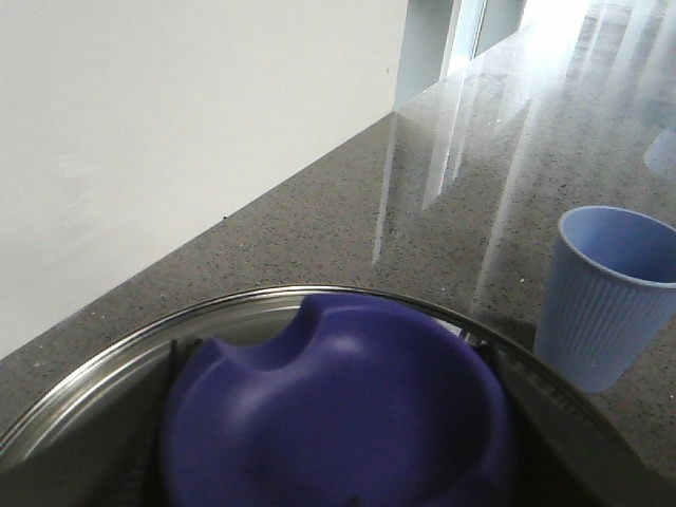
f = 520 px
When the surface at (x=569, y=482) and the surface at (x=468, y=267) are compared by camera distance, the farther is the surface at (x=468, y=267).
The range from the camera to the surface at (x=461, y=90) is 84.6 cm.
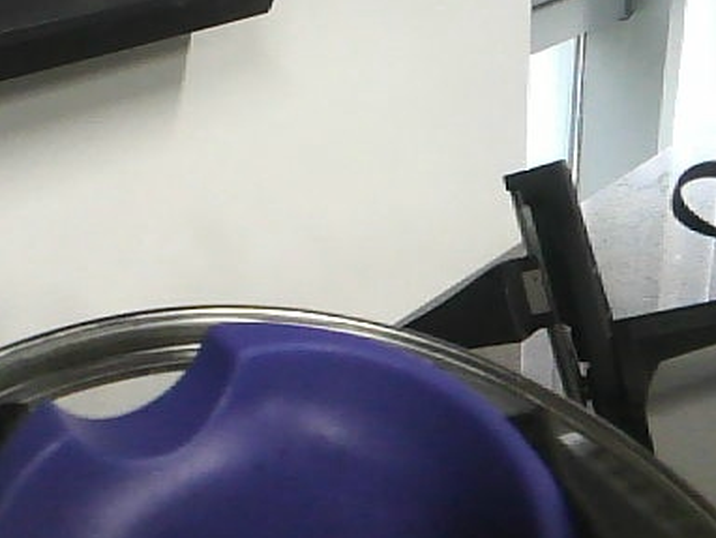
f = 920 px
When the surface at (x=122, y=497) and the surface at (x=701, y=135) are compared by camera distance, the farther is the surface at (x=701, y=135).
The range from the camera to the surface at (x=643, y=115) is 174.6 cm.
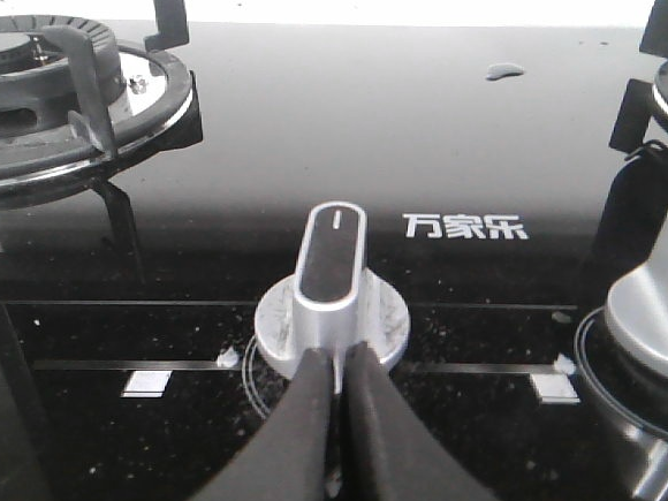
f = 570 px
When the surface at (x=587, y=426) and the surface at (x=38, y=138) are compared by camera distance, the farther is the surface at (x=38, y=138).
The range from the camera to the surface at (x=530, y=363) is 17.0 cm.
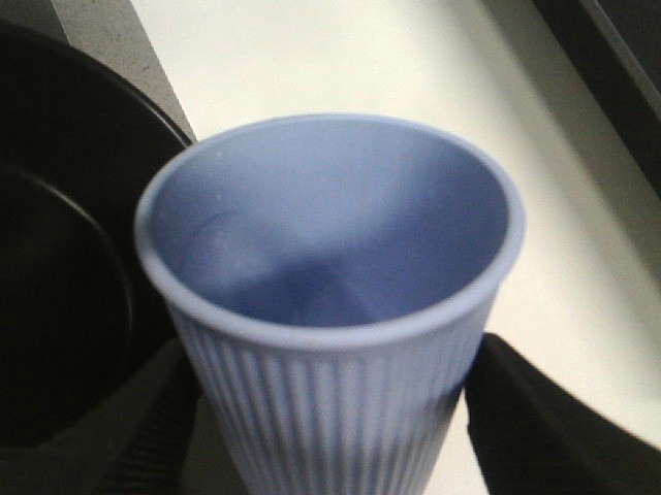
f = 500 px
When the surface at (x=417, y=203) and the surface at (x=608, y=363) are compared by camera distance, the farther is the surface at (x=608, y=363).
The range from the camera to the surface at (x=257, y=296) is 16.3 cm.
